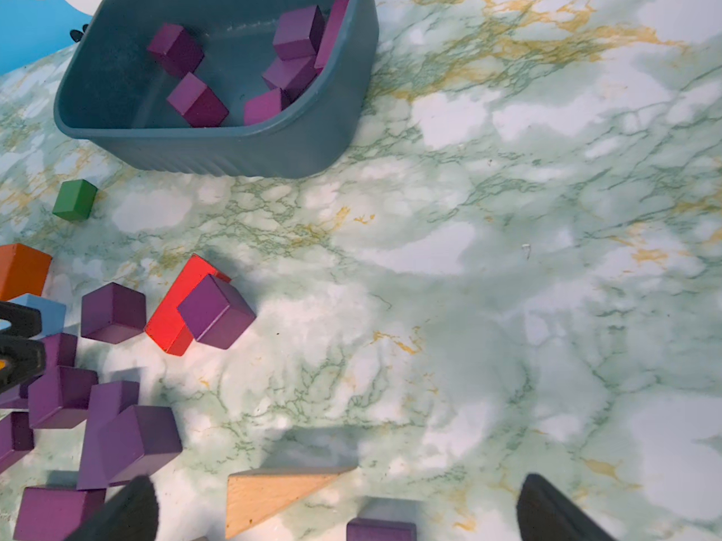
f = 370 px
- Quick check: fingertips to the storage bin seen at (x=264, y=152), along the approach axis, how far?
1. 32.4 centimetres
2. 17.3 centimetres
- 2.
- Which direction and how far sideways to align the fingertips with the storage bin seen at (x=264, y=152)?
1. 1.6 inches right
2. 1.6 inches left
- 2.
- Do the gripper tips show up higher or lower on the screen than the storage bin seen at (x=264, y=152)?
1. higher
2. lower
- 2.
